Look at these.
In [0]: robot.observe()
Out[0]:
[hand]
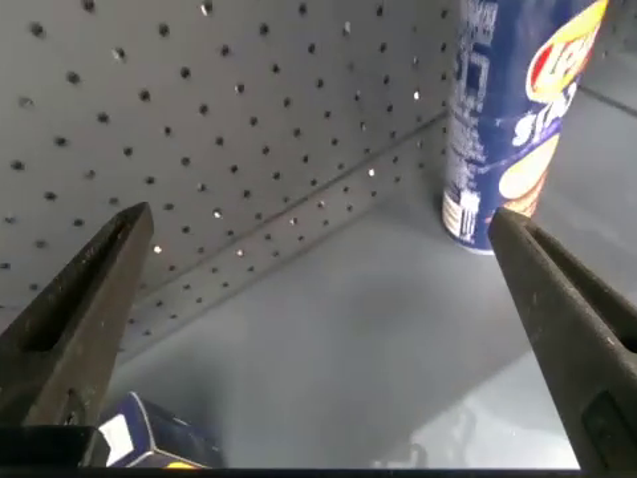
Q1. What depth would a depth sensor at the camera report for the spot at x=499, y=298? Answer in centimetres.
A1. 31.3

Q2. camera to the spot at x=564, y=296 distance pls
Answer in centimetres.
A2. 9.9

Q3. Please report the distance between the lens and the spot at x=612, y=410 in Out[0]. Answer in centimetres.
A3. 8.4

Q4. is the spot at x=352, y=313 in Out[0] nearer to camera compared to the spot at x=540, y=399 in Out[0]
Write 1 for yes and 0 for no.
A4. 0

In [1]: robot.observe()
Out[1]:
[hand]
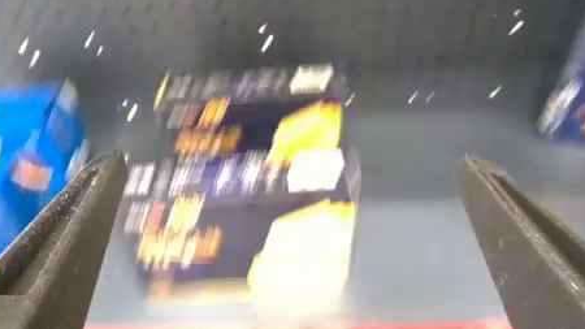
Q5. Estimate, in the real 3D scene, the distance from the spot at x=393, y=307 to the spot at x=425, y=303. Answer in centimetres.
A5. 2.4

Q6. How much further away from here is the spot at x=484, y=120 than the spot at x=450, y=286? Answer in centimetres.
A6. 15.9

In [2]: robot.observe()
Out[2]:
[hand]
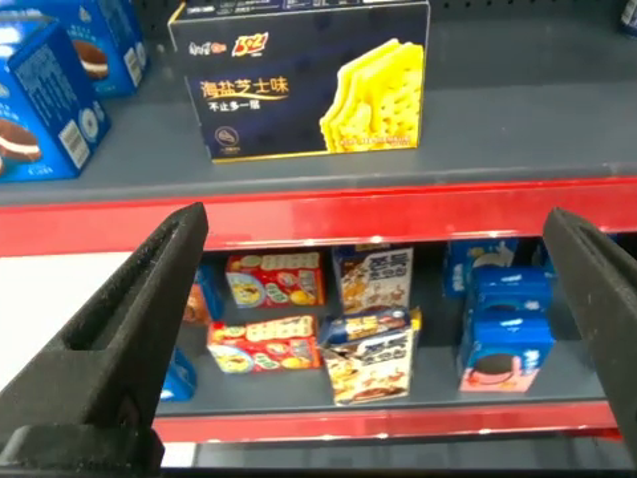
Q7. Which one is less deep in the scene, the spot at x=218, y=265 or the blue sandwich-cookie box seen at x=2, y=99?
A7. blue sandwich-cookie box seen at x=2, y=99

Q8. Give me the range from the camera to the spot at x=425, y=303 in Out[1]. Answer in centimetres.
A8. 31.3

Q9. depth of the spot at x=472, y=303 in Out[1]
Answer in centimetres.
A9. 31.4

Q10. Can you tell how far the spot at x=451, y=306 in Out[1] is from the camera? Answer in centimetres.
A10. 31.2

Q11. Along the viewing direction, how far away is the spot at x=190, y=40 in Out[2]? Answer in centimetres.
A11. 27.1

